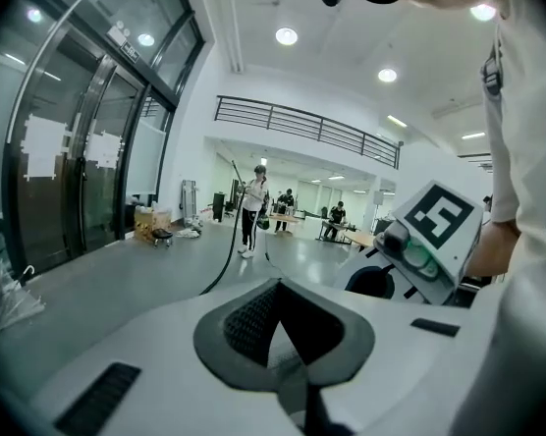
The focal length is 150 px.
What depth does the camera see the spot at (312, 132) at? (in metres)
3.823 metres
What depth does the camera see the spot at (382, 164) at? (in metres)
4.024 metres
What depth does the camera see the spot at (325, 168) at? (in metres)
4.880 metres
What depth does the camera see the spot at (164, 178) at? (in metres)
2.624 metres
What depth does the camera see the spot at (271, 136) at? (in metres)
3.678 metres
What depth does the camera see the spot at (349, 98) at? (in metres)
3.670 metres
